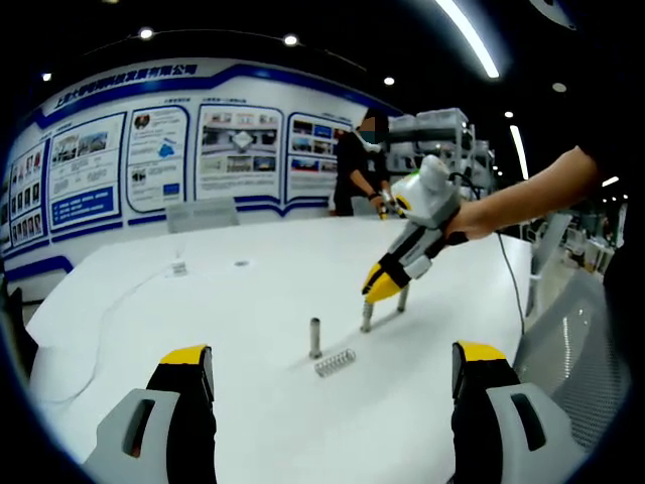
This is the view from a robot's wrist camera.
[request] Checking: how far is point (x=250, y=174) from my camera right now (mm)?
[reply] about 2082 mm
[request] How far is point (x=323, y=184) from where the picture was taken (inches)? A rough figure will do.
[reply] about 104 in
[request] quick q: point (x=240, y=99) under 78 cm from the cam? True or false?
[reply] false
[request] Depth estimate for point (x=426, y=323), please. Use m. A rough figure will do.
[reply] about 0.31 m
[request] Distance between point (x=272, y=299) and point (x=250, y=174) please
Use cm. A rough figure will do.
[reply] about 205 cm
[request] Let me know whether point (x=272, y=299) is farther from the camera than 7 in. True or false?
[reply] true
